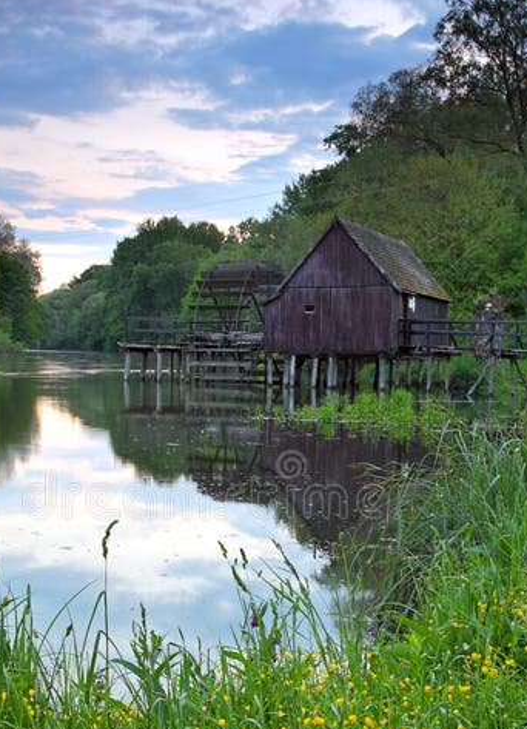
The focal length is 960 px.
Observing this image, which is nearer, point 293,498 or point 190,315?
point 293,498

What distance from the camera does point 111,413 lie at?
32161mm

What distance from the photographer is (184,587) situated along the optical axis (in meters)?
9.28

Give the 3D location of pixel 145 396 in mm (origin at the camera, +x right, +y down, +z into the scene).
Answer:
(-5091, 1421, 41371)

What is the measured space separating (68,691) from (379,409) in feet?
83.1

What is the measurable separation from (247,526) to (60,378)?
41.4 meters

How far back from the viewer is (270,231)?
81360 mm

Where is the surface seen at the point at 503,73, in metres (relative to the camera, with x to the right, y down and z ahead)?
(12.83, -15.47, 54.92)

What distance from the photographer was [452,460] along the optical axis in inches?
373

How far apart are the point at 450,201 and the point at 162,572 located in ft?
123

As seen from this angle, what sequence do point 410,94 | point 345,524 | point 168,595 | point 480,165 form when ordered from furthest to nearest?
point 410,94, point 480,165, point 345,524, point 168,595

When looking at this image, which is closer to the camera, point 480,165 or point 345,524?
point 345,524

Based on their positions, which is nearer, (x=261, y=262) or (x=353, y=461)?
(x=353, y=461)

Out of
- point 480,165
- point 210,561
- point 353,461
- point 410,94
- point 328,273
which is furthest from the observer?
point 410,94

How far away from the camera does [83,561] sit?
34.4 ft

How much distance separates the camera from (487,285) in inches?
1795

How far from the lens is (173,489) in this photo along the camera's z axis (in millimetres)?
16548

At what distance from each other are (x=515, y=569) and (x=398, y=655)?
50.1 inches

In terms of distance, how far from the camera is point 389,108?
57.5 metres

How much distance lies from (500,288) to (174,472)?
30.1 metres

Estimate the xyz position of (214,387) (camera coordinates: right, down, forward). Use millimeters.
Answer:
(-2530, 1243, 49951)

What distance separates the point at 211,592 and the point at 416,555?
7.21 ft

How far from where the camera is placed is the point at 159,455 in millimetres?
21443
